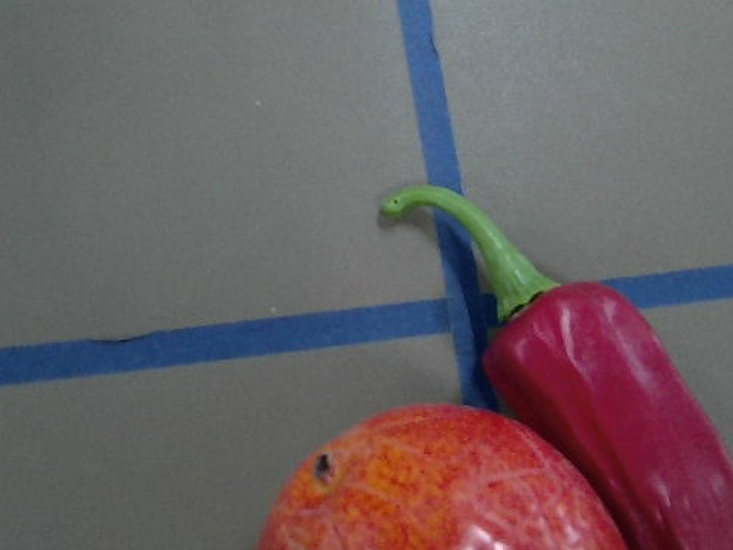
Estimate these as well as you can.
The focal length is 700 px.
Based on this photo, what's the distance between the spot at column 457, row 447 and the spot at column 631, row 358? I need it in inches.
roughly 2.2 in

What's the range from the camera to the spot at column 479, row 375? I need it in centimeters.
roughly 19.7 cm

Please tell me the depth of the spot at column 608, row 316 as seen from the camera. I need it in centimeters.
roughly 17.2 cm

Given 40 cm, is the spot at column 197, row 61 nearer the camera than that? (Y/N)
Y

